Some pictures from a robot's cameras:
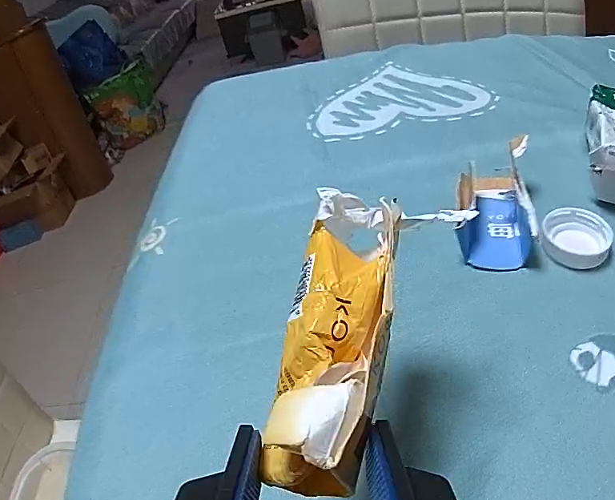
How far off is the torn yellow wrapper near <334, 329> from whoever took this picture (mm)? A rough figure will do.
125 mm
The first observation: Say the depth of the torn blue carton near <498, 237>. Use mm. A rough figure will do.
257 mm
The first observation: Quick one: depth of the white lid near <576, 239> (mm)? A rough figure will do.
238 mm
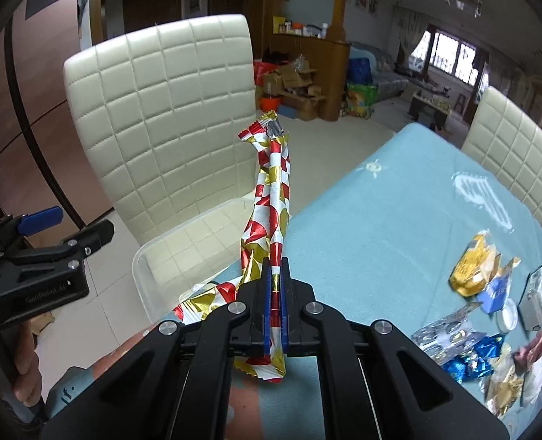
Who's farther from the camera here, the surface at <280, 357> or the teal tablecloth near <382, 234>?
The teal tablecloth near <382, 234>
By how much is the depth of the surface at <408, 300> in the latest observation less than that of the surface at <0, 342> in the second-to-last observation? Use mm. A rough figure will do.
1357 mm
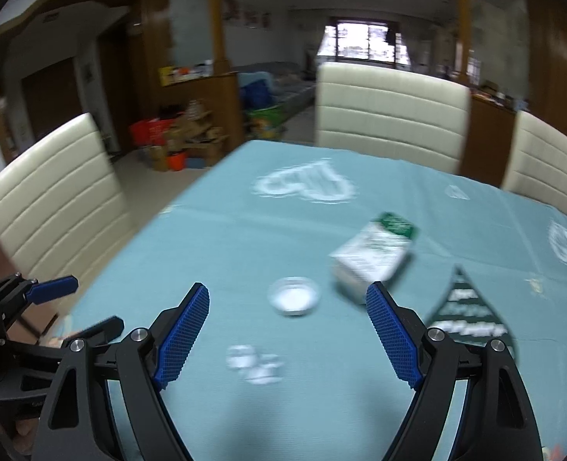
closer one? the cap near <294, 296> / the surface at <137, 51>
The cap near <294, 296>
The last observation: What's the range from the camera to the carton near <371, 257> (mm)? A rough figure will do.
221 mm
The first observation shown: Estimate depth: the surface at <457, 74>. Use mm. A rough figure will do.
448 mm
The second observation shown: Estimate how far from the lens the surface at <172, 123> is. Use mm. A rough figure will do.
378 mm
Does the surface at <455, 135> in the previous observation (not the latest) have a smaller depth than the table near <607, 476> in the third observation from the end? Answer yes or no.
No
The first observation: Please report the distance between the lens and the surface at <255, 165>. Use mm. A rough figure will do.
379 mm
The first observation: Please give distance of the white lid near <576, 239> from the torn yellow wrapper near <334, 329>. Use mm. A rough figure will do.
181 mm
